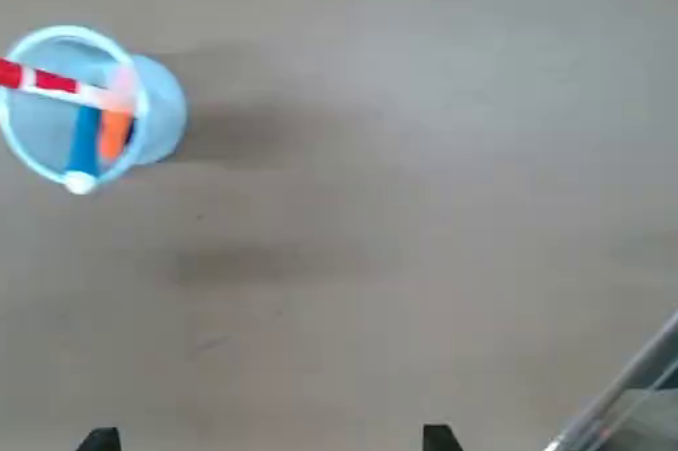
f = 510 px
The rack seen at [649, 380] is located 14.8 inches from the end effector's fingertips.
To be in line with the book seen at [674, 422], the fingertips should slide 10.9 inches right.
The axial distance from the jaws to the book seen at [674, 422] is 8.2 inches.
